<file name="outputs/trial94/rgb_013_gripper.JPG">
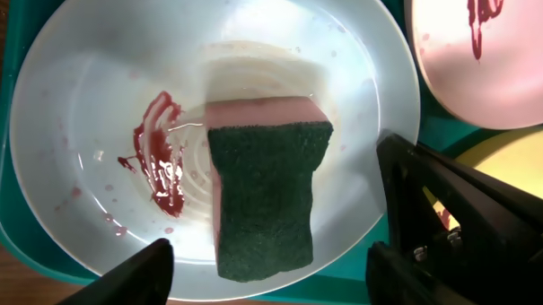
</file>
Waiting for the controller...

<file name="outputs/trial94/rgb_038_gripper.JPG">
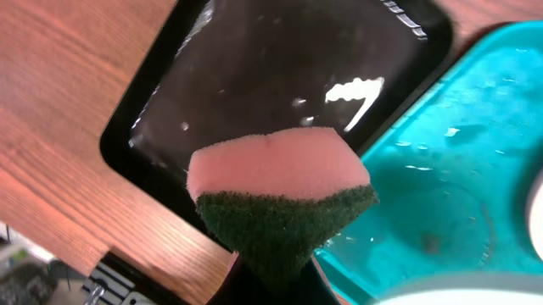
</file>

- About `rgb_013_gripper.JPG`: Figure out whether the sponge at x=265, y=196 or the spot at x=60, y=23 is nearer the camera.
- The spot at x=60, y=23
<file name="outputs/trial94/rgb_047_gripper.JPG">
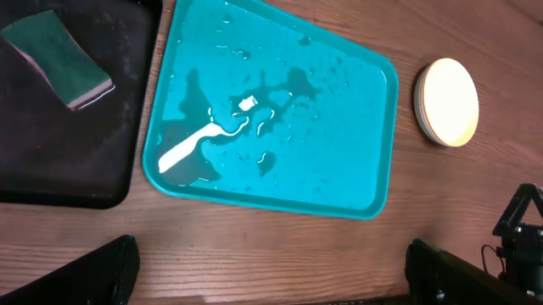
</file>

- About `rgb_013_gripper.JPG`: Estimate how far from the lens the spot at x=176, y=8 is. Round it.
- Approx. 5 in
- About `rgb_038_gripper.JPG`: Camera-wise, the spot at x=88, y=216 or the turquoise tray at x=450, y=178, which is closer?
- The turquoise tray at x=450, y=178
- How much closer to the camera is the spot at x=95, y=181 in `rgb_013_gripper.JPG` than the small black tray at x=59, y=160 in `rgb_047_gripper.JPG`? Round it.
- 7 in
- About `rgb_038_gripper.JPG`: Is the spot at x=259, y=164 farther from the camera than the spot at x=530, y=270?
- No
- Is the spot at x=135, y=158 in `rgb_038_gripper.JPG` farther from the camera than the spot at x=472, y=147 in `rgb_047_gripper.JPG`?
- No
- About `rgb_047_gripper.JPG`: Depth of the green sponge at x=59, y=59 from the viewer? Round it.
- Approx. 11 in
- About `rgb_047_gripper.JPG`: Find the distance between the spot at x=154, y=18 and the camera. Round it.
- Approx. 14 in
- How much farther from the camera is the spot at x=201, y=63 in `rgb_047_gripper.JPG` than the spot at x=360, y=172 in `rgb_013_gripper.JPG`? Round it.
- 8 in
